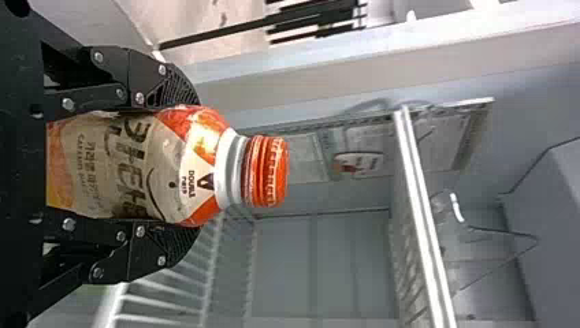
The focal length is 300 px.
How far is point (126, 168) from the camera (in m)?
0.14
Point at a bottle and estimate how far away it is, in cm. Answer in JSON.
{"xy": [163, 166], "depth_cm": 13.4}
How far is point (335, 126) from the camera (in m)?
0.36
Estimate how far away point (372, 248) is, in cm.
57.4
